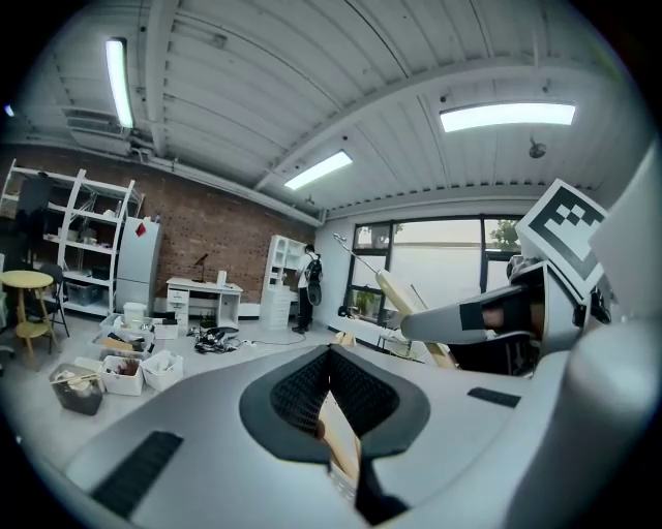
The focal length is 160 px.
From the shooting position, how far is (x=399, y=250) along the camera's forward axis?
119.21 inches

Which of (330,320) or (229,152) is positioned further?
(330,320)

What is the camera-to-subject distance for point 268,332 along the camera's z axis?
2.79 metres

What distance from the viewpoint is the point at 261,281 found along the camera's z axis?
11.098 ft

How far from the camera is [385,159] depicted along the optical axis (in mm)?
1918

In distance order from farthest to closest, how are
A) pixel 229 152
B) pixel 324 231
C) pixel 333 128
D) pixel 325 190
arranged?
1. pixel 324 231
2. pixel 325 190
3. pixel 229 152
4. pixel 333 128

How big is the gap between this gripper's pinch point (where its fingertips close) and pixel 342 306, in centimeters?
356.4

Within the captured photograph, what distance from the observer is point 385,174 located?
2229 mm

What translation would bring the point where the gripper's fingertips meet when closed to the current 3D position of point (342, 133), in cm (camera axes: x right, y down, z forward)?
(17.3, -179.5, 150.2)

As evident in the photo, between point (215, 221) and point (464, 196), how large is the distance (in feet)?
14.76

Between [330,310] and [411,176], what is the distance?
326.2 centimetres

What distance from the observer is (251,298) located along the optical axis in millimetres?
3250

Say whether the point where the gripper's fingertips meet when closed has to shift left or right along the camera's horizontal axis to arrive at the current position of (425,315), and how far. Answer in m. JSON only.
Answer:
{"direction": "right", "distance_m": 0.070}

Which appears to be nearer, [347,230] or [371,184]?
[371,184]

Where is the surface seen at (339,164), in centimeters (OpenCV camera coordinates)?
(14.2, -134.5, 176.6)

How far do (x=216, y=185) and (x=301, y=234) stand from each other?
2.30 meters

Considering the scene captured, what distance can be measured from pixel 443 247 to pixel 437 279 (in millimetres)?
597

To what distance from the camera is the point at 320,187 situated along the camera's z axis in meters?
2.96

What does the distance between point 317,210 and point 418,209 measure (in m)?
2.54

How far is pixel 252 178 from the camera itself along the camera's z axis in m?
2.79

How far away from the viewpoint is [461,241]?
2.21 metres

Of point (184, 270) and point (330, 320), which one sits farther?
point (330, 320)

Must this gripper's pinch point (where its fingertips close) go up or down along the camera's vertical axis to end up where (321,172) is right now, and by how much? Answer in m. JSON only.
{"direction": "up", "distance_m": 1.420}

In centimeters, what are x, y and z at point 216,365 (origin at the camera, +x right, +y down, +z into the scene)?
(-131.3, 112.6, 141.8)

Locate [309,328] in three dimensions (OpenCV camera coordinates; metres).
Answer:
(-0.439, 1.363, 3.466)

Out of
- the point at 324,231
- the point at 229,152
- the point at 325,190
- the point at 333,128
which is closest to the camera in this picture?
the point at 333,128

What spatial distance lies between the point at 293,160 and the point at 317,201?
5.367 ft
